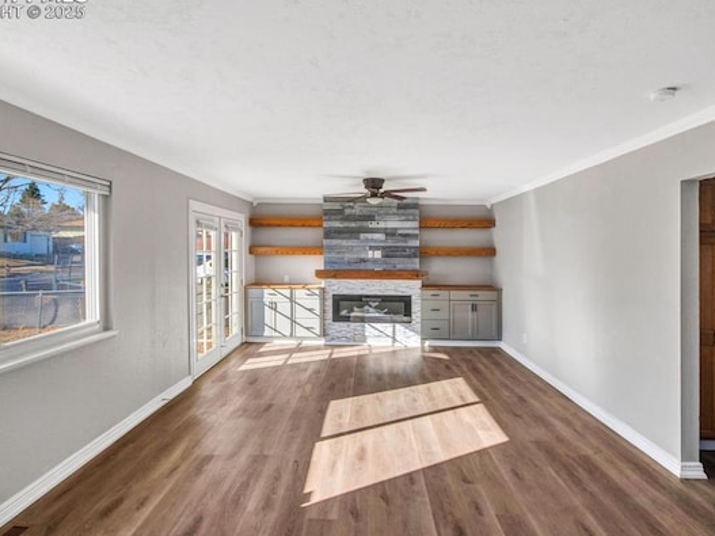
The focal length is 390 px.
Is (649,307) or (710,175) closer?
(710,175)

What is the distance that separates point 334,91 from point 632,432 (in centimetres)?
337

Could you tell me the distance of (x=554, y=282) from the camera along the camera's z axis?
14.7 feet

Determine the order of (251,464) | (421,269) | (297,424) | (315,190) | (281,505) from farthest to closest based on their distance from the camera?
(421,269)
(315,190)
(297,424)
(251,464)
(281,505)

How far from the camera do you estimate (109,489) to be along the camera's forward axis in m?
2.51

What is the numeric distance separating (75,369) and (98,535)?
3.56 feet

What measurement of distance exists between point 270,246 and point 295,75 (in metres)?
5.17

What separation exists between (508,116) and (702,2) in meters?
1.19

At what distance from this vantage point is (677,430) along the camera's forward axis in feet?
8.90

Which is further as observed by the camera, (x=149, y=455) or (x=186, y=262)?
(x=186, y=262)

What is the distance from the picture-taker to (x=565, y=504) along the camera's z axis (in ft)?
7.85

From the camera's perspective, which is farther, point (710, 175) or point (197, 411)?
point (197, 411)

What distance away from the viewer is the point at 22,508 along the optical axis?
228 centimetres

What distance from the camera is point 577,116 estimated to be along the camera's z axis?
2548 millimetres

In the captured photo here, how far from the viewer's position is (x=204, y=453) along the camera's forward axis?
117 inches

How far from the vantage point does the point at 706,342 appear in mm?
2948

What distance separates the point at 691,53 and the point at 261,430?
143 inches

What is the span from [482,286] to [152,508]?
5396mm

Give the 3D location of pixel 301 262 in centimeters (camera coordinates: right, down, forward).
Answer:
(-99, -10, 699)

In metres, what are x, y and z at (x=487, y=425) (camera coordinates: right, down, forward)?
(1.13, 1.37, 3.46)

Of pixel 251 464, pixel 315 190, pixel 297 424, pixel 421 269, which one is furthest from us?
pixel 421 269

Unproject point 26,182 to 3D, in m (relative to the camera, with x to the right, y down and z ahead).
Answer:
(-2.08, -0.54, 2.43)

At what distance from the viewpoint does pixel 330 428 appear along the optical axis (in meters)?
3.41
